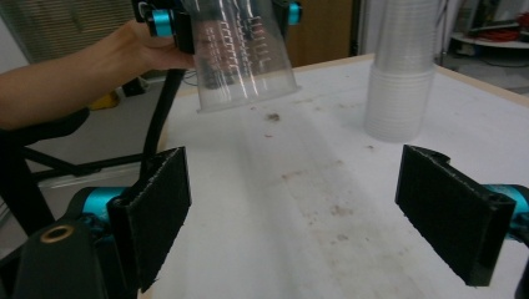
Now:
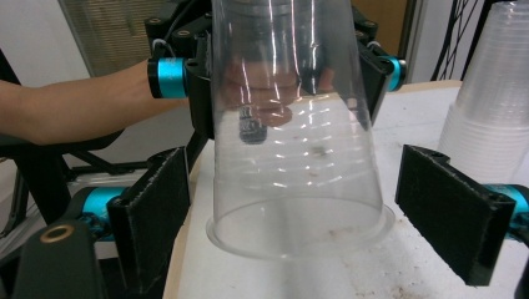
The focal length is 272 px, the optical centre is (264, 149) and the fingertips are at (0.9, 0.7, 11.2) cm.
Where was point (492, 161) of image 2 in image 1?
[405, 105]
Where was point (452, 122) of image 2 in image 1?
[373, 78]
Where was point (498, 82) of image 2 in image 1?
[401, 38]
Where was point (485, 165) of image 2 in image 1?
[401, 110]
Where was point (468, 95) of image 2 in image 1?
[382, 53]
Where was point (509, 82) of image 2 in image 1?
[408, 38]
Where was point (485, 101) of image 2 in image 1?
[394, 56]
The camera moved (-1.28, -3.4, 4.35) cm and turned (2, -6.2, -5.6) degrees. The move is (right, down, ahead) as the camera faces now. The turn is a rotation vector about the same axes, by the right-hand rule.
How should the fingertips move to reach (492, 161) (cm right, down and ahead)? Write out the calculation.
In image 1: (405, 105)
Lens distortion: small
Corrected for the turn = (405, 105) rotated by (-2, 6.2, 5.6) degrees = (447, 128)
Shift in x = 447 - 492 = -45 px
Pixels from centre = 447 - 264 = 183 px
Depth = (focal length * move right - pixels from centre * move ahead) / shift = (272 * (-1.28) - 183 * 4.35) / (-45) = (-348.16 - 796.05) / (-45) = -1144.21 / (-45) = 25.4 cm
Right of the camera ≈ 21.5 cm
Down from the camera ≈ 1.2 cm
Offset = (right, down, depth) - fingertips = (21.5, 1.2, 25.4) - (0.9, 0.7, 11.2) = (20.6, 0.5, 14.2) cm
Would closing now pinch that exact spot? no
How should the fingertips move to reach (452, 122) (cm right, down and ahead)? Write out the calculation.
In image 1: (373, 78)
Lens distortion: small
Corrected for the turn = (373, 78) rotated by (-2, 6.2, 5.6) degrees = (414, 97)
Shift in x = 414 - 452 = -38 px
Pixels from centre = 414 - 264 = 150 px
Depth = (focal length * move right - pixels from centre * move ahead) / shift = (272 * (-1.28) - 150 * 4.35) / (-38) = (-348.16 - 652.5) / (-38) = -1000.66 / (-38) = 26.3 cm
Right of the camera ≈ 18.4 cm
Down from the camera ≈ -2.6 cm
Offset = (right, down, depth) - fingertips = (18.4, -2.6, 26.3) - (0.9, 0.7, 11.2) = (17.5, -3.3, 15.1) cm
Would closing now pinch that exact spot? no
